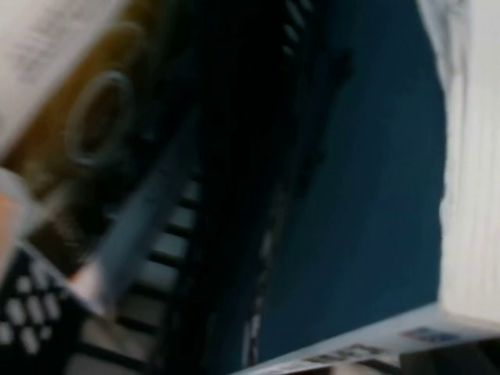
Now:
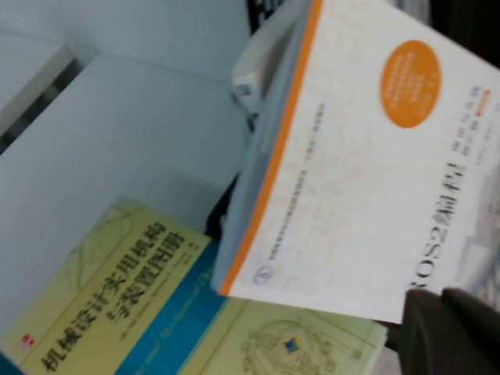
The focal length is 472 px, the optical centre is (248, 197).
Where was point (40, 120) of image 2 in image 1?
out of view
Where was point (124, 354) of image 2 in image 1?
out of view
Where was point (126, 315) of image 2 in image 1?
out of view
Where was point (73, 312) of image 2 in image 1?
out of view
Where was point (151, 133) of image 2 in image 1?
out of view
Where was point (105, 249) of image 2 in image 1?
out of view
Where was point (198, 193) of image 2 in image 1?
out of view
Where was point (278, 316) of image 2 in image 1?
out of view
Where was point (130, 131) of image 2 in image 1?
out of view
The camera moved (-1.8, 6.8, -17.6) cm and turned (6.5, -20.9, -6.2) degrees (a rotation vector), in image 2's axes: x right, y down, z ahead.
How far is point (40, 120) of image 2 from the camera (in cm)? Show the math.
Match in image 1: out of view, so can't triangulate
Depth: about 73.3 cm
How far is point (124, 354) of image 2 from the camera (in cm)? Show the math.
Match in image 1: out of view, so can't triangulate
Depth: about 36.4 cm
